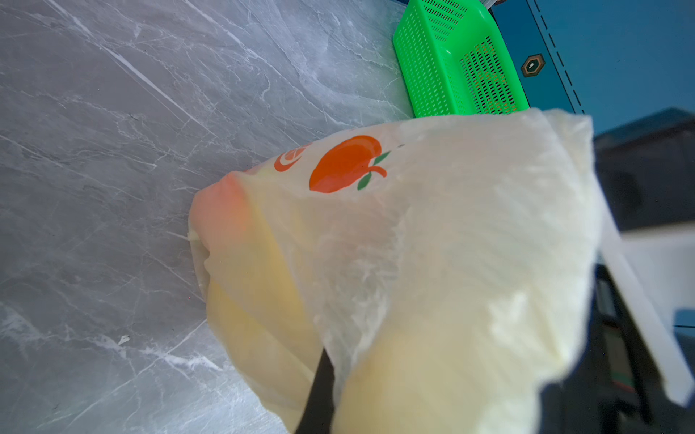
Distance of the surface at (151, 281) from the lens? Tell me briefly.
The distance from the camera to the surface at (151, 281) is 228 millimetres.

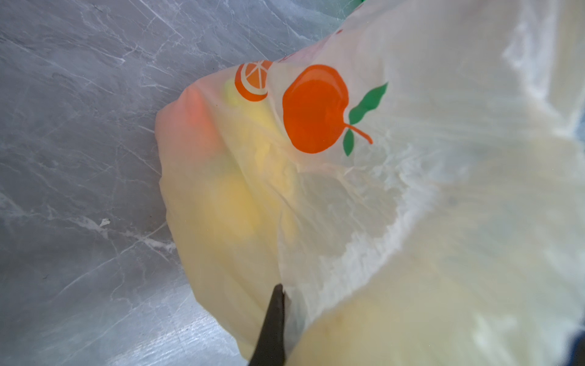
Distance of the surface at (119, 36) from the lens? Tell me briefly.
The distance from the camera to the surface at (119, 36) is 215 millimetres.

